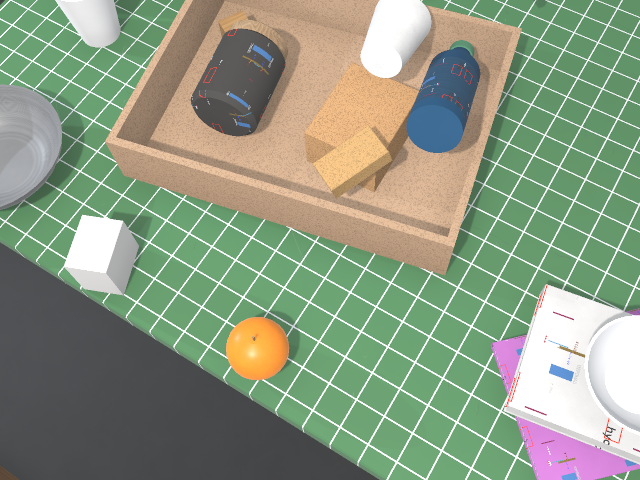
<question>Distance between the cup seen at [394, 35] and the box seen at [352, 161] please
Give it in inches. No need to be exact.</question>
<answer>6 inches</answer>
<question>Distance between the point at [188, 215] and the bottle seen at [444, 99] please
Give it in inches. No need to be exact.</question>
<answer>13 inches</answer>
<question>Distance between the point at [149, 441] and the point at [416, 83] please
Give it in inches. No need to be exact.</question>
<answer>41 inches</answer>
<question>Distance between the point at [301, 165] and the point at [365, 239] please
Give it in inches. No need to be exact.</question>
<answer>5 inches</answer>
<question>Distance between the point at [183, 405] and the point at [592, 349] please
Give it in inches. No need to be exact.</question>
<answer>43 inches</answer>
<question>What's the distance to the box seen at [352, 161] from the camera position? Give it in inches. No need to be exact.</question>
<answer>30 inches</answer>
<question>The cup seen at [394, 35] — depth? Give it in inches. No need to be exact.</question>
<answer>32 inches</answer>
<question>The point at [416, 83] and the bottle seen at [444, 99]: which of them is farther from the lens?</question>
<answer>The point at [416, 83]</answer>
